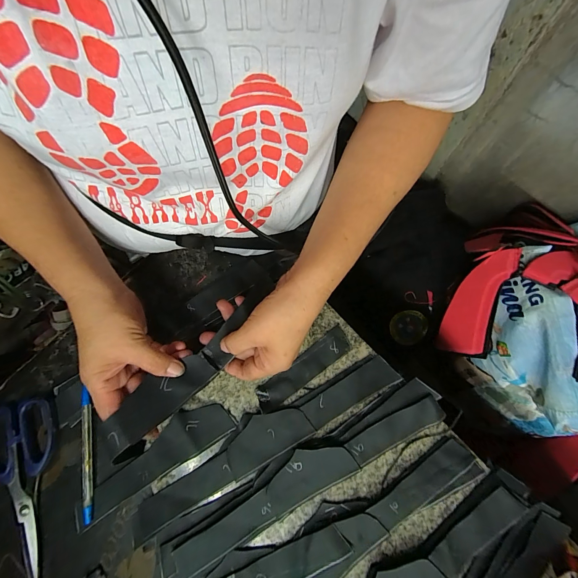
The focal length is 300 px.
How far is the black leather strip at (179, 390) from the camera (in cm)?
29.4
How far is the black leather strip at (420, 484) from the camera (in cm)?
29.3
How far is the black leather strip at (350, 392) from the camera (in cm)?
31.7
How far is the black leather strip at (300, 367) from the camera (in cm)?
32.5
